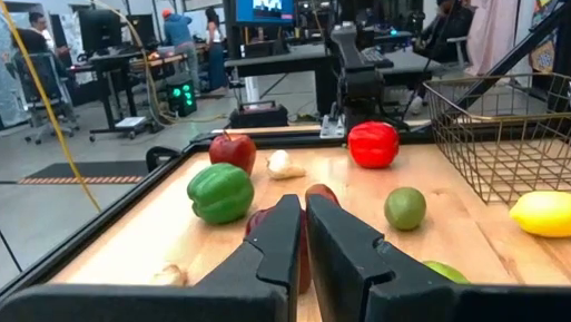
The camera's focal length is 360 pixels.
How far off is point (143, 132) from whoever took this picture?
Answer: 4162 mm
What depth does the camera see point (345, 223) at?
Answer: 85 mm
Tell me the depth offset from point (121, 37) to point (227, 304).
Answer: -4229 mm
